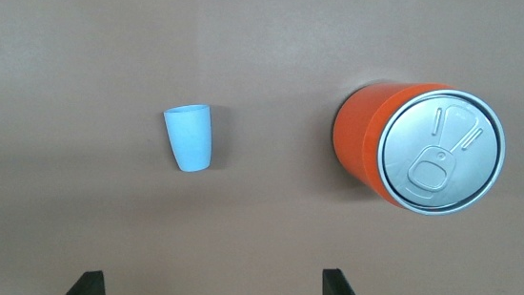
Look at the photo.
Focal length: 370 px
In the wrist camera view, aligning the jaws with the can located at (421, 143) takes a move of 24.8 cm to the right and 2.0 cm up.
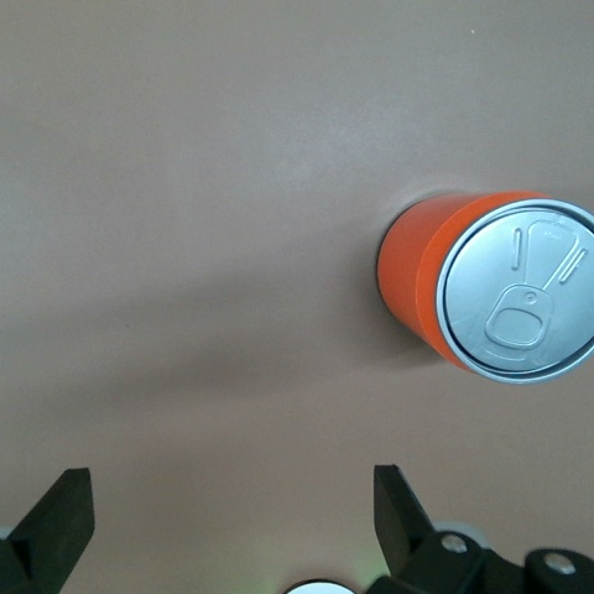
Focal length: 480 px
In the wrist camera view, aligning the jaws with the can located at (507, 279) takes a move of 22.4 cm to the right and 4.8 cm up.
